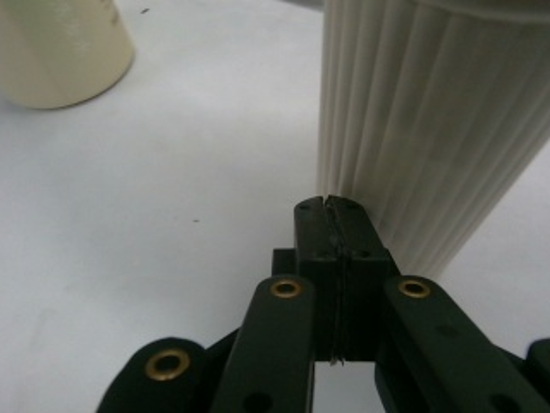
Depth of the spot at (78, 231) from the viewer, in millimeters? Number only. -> 169
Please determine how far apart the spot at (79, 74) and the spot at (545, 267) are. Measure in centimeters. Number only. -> 23.5
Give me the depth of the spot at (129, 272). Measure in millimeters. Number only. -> 156
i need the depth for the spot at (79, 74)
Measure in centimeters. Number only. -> 19.8
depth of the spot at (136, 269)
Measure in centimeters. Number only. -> 15.7
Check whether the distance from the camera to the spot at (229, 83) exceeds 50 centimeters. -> no
